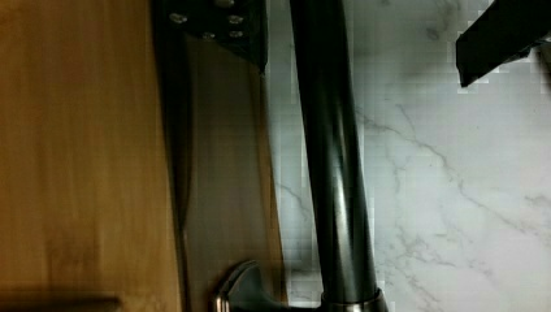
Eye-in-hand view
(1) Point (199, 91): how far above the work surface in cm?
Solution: 9.5 centimeters
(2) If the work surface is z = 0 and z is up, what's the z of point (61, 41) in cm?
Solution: 12.7 centimeters
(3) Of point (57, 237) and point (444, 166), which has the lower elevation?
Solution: point (444, 166)
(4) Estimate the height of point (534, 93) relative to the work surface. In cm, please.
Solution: 0.0 centimeters
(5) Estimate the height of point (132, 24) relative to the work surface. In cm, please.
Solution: 12.7 centimeters
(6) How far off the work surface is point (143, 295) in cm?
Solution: 12.8 centimeters
